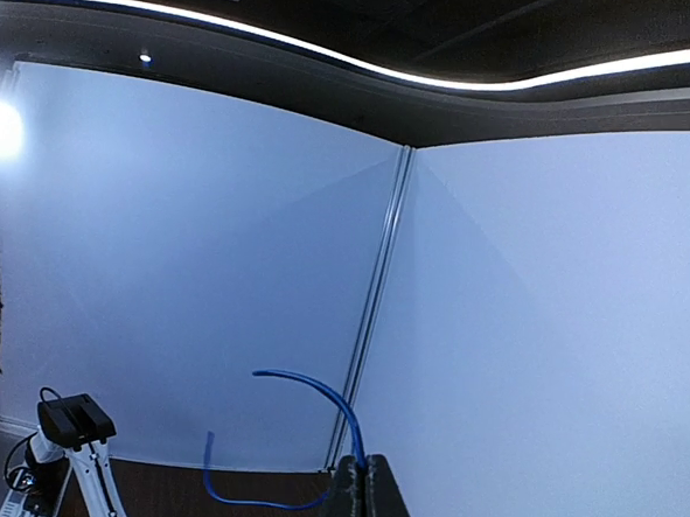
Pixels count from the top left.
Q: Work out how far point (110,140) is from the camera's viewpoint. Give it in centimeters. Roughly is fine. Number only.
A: 75
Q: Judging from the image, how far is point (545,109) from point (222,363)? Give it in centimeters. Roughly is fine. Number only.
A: 299
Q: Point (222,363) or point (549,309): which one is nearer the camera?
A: point (549,309)
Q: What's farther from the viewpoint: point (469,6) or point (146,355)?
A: point (469,6)
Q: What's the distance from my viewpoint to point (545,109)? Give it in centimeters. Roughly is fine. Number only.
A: 272
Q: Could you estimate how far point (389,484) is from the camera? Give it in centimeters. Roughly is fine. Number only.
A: 8
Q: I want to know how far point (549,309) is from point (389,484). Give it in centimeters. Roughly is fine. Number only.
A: 54
